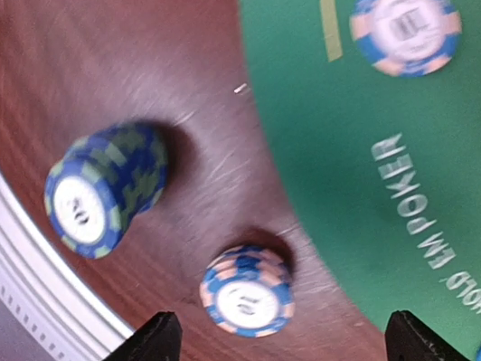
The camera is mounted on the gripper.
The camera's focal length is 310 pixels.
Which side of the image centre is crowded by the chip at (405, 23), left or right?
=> right
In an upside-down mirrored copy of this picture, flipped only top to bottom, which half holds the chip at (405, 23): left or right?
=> right
